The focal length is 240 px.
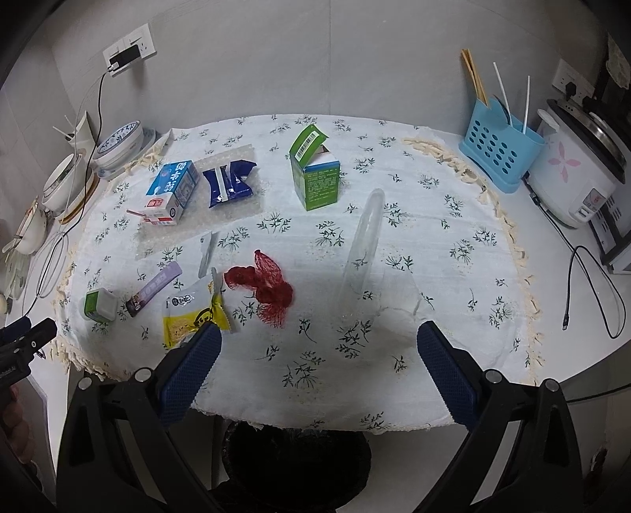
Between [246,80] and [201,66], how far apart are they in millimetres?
114

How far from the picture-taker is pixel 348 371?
231 millimetres

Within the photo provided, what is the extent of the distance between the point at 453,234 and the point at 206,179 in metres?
0.411

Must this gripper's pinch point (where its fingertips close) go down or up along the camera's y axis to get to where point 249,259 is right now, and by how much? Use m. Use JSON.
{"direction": "up", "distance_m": 0.035}

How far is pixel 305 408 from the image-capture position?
0.212 metres

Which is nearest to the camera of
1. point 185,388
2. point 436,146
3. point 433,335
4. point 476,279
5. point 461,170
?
point 185,388

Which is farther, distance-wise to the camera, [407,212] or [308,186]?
[407,212]

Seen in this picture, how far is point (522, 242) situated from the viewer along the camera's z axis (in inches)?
12.27

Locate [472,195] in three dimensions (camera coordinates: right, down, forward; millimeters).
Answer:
(263, -108, 356)

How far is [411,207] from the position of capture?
1.116ft

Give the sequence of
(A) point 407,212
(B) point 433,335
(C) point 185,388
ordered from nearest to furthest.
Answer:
(C) point 185,388 < (B) point 433,335 < (A) point 407,212

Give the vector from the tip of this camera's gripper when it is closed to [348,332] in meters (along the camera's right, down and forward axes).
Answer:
(0.028, 0.044, 0.124)

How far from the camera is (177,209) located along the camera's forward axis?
0.321 meters

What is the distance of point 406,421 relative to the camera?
20.0 centimetres

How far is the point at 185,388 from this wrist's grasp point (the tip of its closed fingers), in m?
0.080

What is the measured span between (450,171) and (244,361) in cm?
44.8

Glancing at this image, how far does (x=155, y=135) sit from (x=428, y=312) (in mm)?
730

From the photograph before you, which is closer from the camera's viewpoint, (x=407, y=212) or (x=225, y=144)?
(x=407, y=212)

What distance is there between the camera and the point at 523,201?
363 millimetres

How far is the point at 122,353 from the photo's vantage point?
22.9 cm

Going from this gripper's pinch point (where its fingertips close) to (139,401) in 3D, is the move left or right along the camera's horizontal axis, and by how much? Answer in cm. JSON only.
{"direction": "left", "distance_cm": 5.6}

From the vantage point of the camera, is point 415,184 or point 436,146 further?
point 436,146

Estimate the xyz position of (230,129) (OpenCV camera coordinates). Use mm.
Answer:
(-205, -289, 466)

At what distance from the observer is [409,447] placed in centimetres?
75.6

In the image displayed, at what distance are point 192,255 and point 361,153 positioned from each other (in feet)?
1.075

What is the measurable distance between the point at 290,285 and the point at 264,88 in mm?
425

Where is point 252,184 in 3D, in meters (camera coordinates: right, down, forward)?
(-0.112, -0.118, 0.369)
